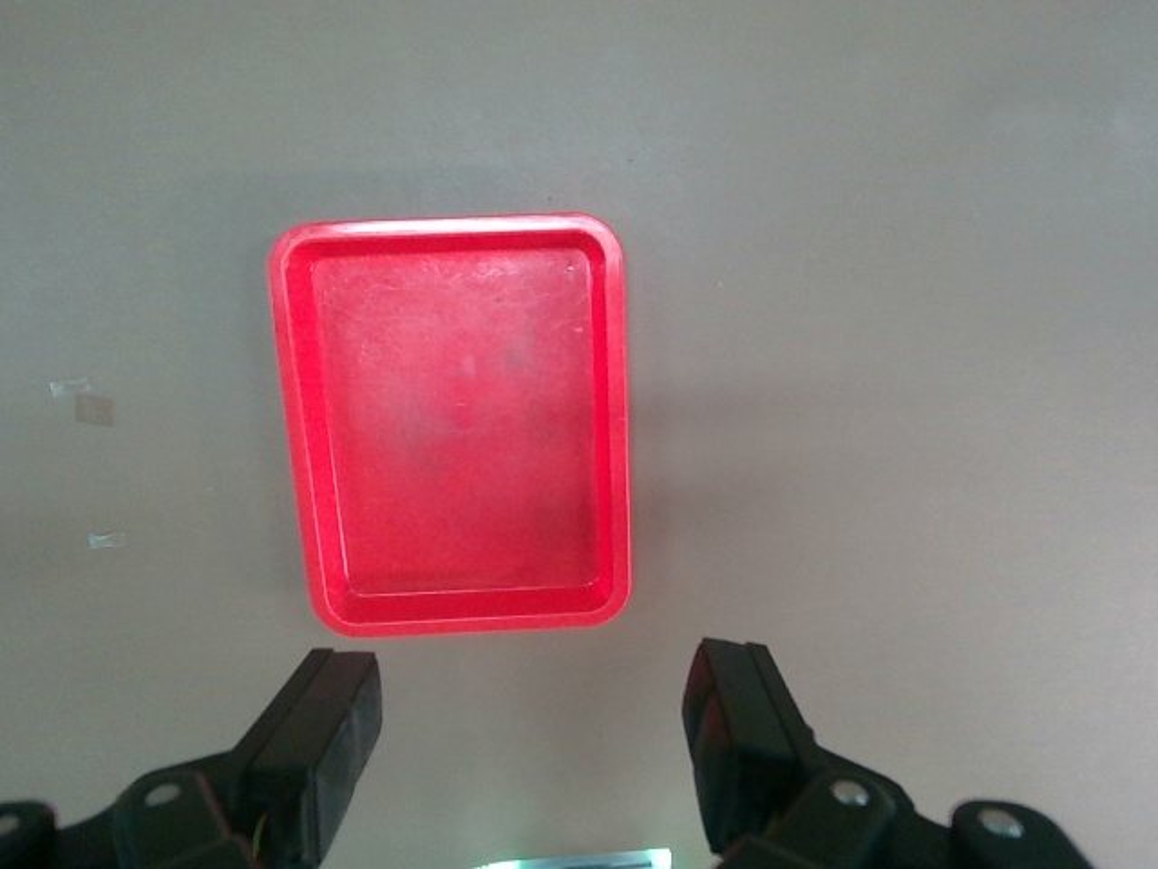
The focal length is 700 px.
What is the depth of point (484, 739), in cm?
64.2
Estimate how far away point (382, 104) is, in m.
0.520
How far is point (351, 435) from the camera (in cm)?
57.2
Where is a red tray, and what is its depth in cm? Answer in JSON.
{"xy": [453, 361], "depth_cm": 56.2}
